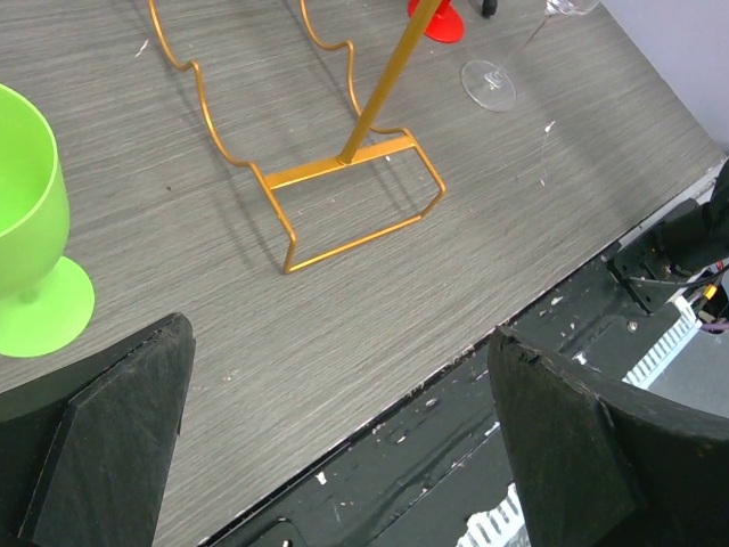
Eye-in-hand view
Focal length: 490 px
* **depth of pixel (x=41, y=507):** 7.3 cm.
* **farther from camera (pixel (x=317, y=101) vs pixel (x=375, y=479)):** Pixel (x=317, y=101).
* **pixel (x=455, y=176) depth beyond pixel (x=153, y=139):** 10.6 cm.
